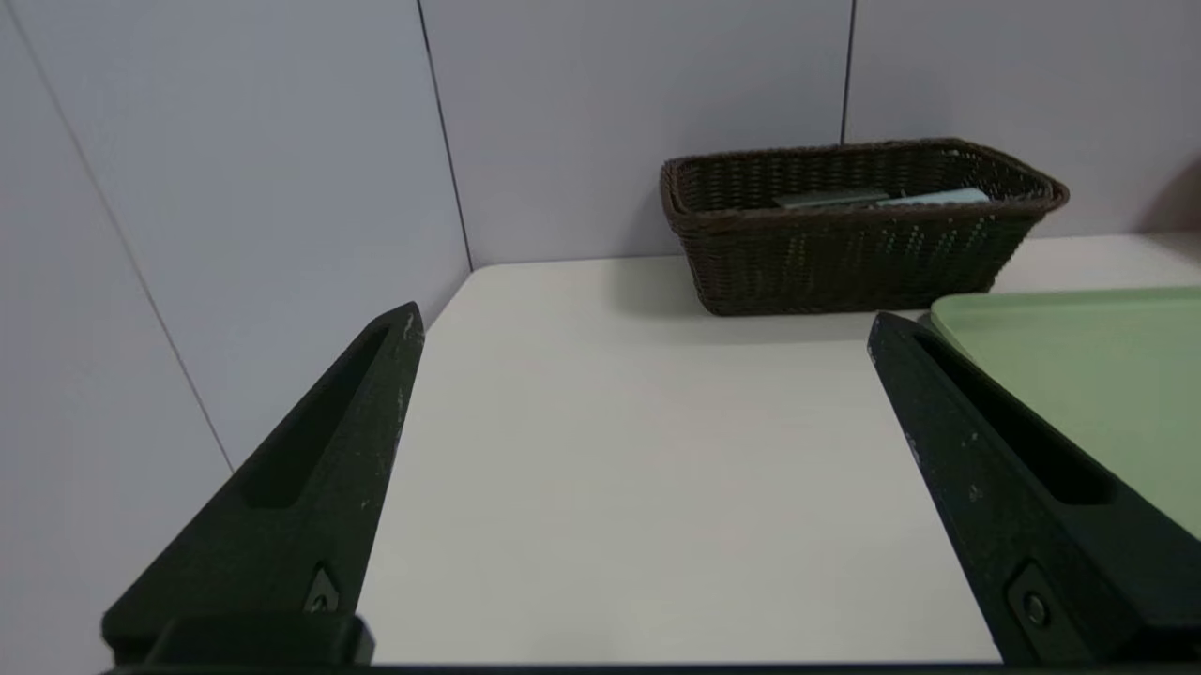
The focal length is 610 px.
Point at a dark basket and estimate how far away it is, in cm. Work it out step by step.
Position in the image: (844, 253)
Edges: (679, 238), (1044, 216)
Size in pixels = sqrt((1044 - 679)^2 + (238 - 216)^2) = 366 px
True size: about 25.9 cm
Depth = focal length * true size / size in pixels = 610 * 25.9 / 366 = 43.2 cm
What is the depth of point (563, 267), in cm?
66.9
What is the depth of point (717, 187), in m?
0.612
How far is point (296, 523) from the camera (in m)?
0.072
